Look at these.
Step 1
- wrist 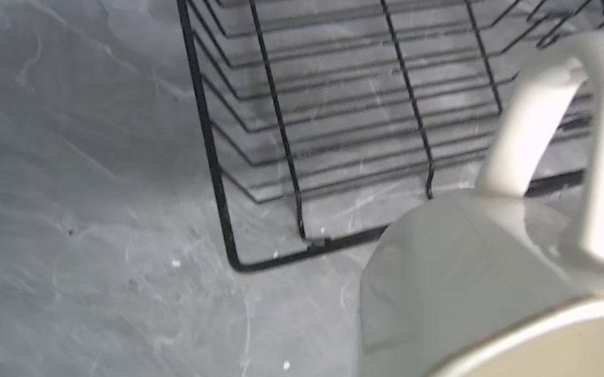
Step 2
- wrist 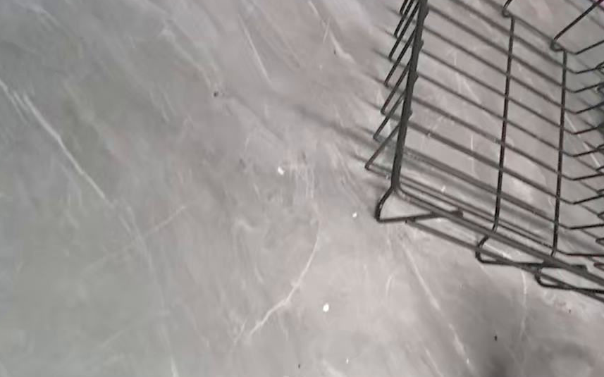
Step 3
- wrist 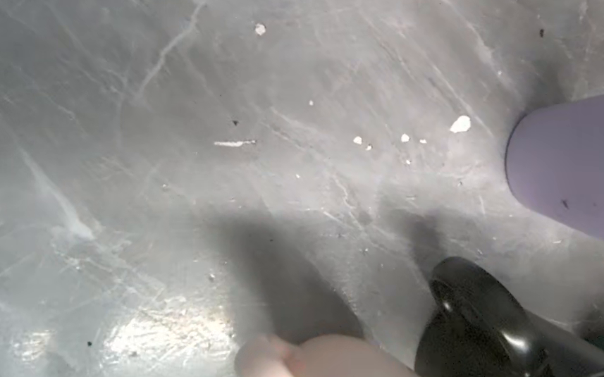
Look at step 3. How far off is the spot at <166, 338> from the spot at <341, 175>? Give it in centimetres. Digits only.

11.0

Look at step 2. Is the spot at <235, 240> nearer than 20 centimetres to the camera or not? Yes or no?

No.

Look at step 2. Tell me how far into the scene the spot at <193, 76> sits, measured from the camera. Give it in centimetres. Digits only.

37.0

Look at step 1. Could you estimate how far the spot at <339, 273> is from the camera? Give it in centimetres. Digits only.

36.4

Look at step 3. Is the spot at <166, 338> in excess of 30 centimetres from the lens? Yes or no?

No.

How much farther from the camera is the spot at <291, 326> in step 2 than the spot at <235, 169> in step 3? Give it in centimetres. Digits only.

11.9

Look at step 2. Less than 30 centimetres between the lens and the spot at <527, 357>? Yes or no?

No.

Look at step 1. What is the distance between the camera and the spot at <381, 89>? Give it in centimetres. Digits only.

40.1

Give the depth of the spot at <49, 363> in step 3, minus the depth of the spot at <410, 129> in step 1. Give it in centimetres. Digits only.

-17.0

